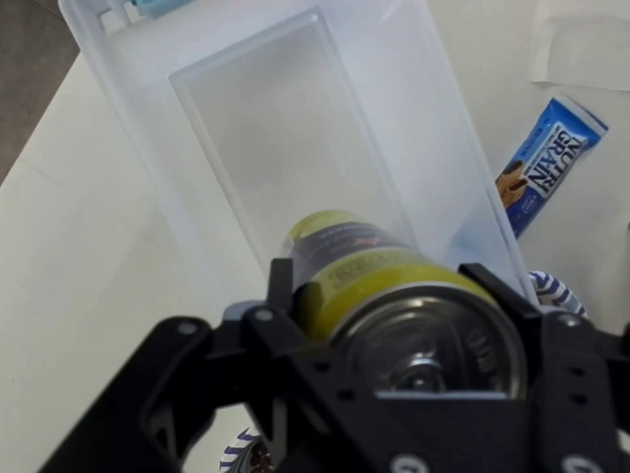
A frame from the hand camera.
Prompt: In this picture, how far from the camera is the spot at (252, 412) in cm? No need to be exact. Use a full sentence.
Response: The spot at (252, 412) has a depth from the camera of 12 cm.

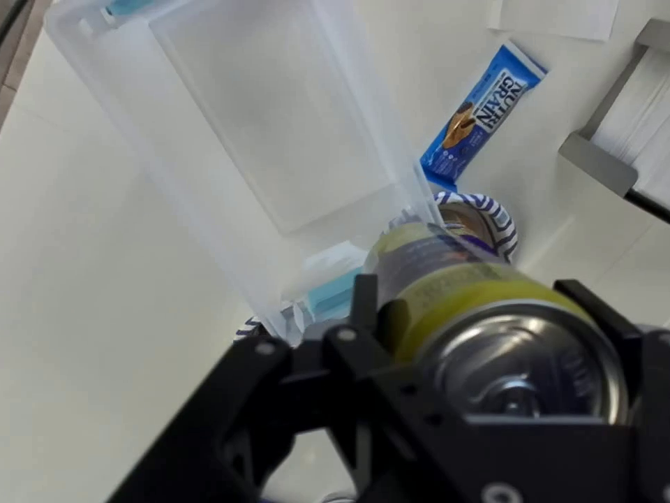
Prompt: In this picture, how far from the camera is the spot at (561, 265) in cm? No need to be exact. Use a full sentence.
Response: The spot at (561, 265) has a depth from the camera of 57 cm.

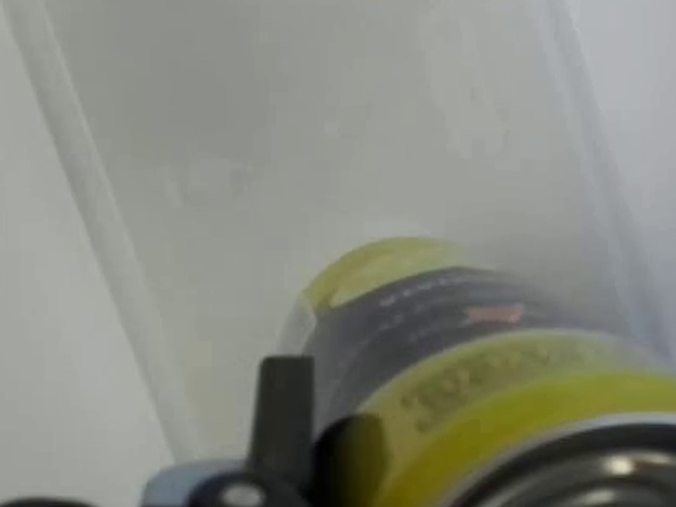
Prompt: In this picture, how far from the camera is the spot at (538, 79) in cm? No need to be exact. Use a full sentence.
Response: The spot at (538, 79) has a depth from the camera of 28 cm.

